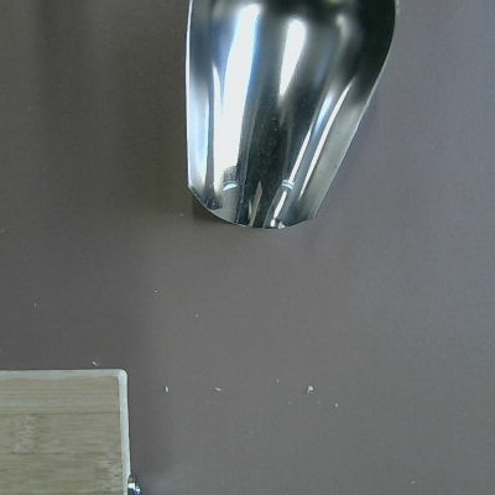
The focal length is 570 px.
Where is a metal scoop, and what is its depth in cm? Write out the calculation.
Location: (282, 98)
Opposite edges: (186, 114), (364, 114)
Size in pixels = 364 - 186 = 178 px
Physical size ≈ 8.7 cm
Distance = focal length × physical size / size in pixels = 570 × 8.7 / 178 = 27.9 cm
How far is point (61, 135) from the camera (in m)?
0.309
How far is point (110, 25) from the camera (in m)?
0.304
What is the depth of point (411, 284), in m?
0.314
